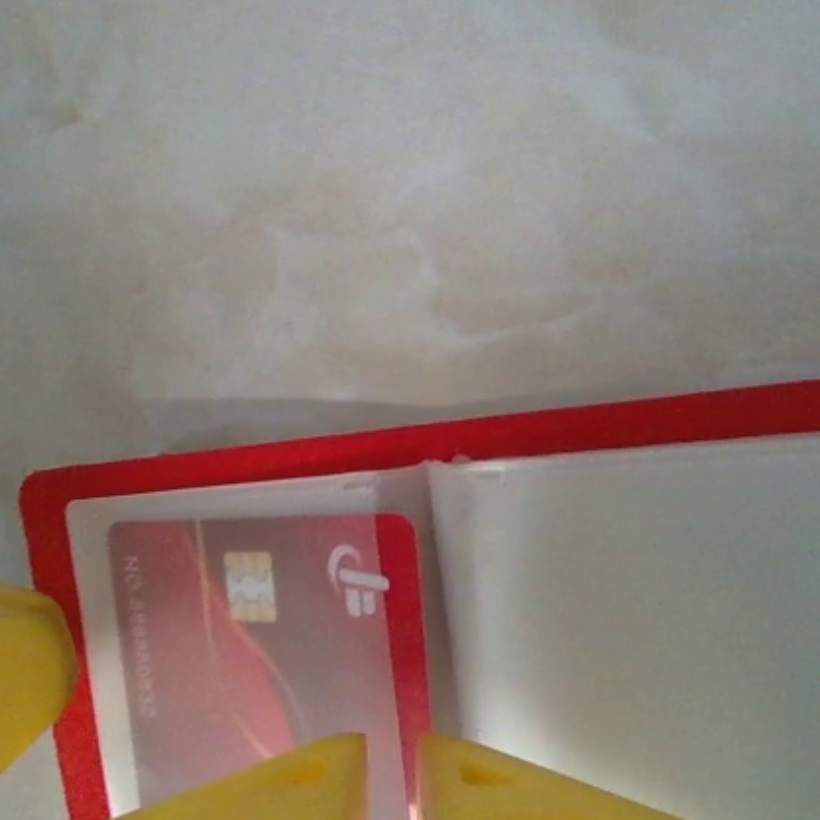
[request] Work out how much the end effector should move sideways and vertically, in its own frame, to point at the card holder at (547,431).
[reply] 2.1 cm to the right, 3.3 cm up
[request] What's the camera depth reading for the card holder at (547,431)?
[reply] 10.4 cm
